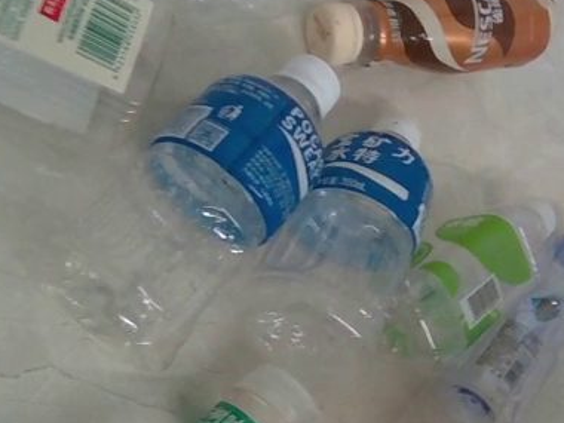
<question>Any idea how far the white-capped bottle at column 319, row 291 is from the orange-capped bottle at column 462, row 24? In centimetres, please. Return JSON.</question>
<answer>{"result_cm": 19.3}</answer>
<question>Check whether the bottle cap at column 333, row 24 measures more than 1 cm from side to side. Return JSON.</question>
<answer>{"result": true}</answer>
